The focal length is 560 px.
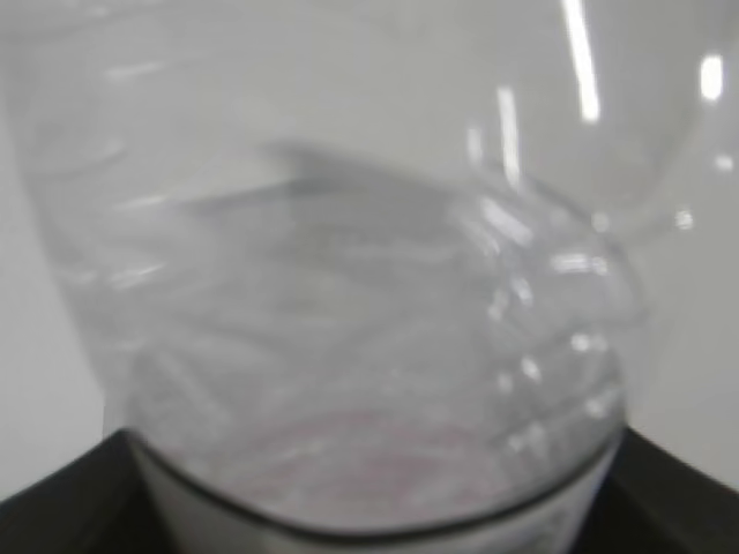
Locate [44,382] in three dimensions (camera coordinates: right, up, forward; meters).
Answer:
(-0.131, -0.050, 0.228)

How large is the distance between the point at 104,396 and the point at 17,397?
0.141 ft

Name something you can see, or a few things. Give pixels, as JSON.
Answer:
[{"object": "clear bottle wall", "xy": [348, 290]}]

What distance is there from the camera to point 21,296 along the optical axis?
22.0cm

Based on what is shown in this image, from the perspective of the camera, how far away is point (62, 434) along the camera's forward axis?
9.25 inches

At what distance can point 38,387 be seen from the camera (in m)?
0.225

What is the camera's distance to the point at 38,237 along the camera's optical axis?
0.232m

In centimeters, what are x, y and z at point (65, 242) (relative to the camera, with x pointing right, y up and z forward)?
(-12.9, 0.6, 24.1)

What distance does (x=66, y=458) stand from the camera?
0.771 ft

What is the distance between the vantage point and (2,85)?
23.5 centimetres

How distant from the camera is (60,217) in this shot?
242mm

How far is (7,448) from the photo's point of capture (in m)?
0.210
